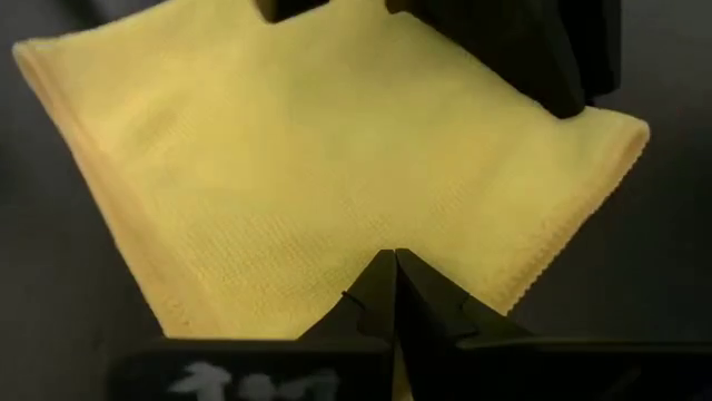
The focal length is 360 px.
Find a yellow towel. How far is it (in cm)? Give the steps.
Position in the image: (293, 145)
Endpoints: (81, 169), (626, 169)
Size in pixels = 626 - 81 = 545 px
True size ≈ 19.2 cm
Depth = focal length · true size / size in pixels = 360 · 19.2 / 545 = 12.7 cm
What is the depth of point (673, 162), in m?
0.119
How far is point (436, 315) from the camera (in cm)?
6.6
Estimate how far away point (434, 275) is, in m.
0.085
